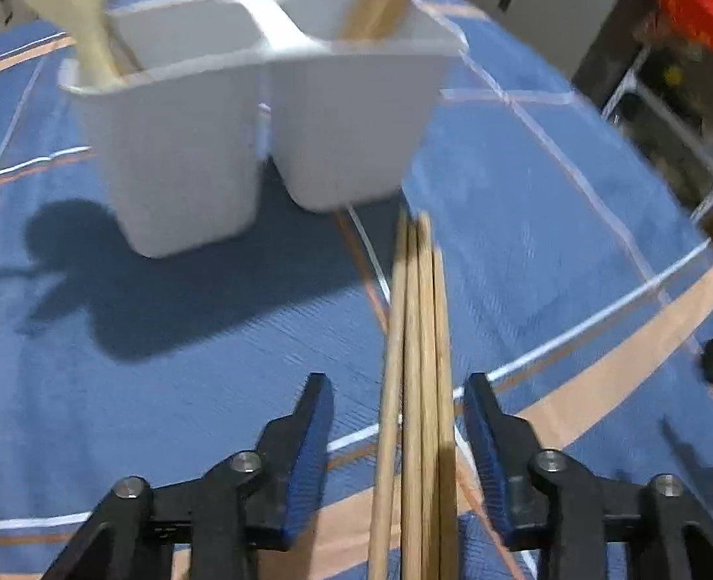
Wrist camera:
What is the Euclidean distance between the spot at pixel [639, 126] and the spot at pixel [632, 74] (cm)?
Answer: 28.1 centimeters
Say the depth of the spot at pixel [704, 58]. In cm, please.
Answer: 91.3 centimeters
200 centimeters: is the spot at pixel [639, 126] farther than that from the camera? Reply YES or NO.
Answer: NO
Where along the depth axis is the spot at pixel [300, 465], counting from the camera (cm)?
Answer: 8.3 centimeters
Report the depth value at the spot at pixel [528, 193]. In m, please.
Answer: 0.237 meters
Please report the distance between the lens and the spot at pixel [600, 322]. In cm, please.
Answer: 19.3 centimeters
